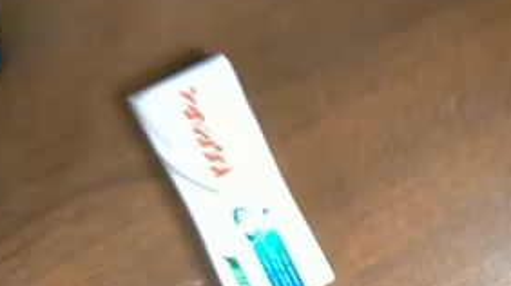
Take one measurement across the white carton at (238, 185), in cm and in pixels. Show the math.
Actual span: about 4.5 cm
Endpoints: (189, 210), (275, 167)
Span in pixels = sqrt((275 - 189)^2 + (210 - 167)^2) = 96 px
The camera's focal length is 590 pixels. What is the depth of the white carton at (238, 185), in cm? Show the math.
Distance from the camera = focal length * actual span / span in pixels = 590 * 4.5 / 96 = 27.7 cm
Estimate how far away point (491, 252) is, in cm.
31.9
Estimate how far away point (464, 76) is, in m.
0.32
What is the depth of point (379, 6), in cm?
32.1
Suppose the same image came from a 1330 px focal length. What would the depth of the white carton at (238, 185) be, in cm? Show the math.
Distance from the camera = focal length * actual span / span in pixels = 1330 * 4.5 / 96 = 62.3 cm
